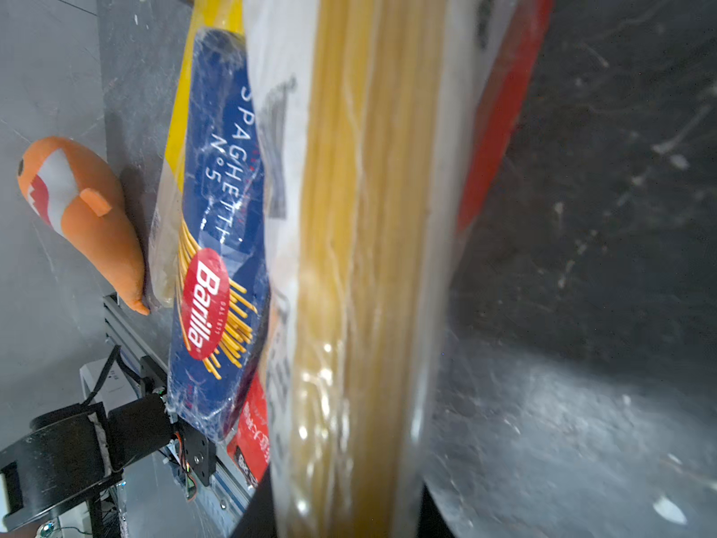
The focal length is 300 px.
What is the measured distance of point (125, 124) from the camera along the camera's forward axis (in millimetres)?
376

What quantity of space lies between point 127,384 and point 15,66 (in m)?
0.458

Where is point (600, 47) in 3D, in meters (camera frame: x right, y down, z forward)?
(0.082, -0.070, 0.108)

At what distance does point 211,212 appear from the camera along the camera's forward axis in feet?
0.516

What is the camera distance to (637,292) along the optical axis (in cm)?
11.0

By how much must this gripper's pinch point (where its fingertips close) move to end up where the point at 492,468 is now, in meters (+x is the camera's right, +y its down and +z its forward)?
(0.070, 0.038, 0.053)

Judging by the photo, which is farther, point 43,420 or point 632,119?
point 43,420

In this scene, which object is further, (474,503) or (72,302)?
(72,302)

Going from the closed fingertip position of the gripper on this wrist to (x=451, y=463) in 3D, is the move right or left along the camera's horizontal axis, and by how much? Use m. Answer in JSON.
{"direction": "right", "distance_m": 0.055}

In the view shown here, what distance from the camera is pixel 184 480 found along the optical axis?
0.382 meters

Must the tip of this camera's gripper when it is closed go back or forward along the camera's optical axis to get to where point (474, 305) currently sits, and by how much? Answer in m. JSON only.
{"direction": "forward", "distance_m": 0.049}

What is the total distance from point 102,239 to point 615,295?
0.468 m

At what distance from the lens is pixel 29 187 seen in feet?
1.088

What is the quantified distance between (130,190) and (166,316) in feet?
0.568

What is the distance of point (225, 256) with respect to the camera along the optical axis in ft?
0.545

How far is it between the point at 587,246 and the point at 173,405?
291 mm

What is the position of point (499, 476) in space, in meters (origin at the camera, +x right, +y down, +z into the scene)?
(0.066, 0.091, 0.146)

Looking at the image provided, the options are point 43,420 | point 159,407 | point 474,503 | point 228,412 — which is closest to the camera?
point 474,503

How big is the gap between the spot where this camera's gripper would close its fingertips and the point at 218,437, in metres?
0.202

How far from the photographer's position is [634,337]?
4.41 inches

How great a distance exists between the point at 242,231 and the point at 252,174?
30 mm

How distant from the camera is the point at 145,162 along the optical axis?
1.150 ft

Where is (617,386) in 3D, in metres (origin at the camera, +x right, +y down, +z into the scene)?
(0.094, 0.040, 0.116)

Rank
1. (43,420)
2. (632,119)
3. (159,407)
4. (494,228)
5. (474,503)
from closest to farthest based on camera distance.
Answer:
(632,119) → (494,228) → (474,503) → (43,420) → (159,407)

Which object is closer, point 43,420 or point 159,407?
point 43,420

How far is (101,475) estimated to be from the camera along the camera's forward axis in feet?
0.933
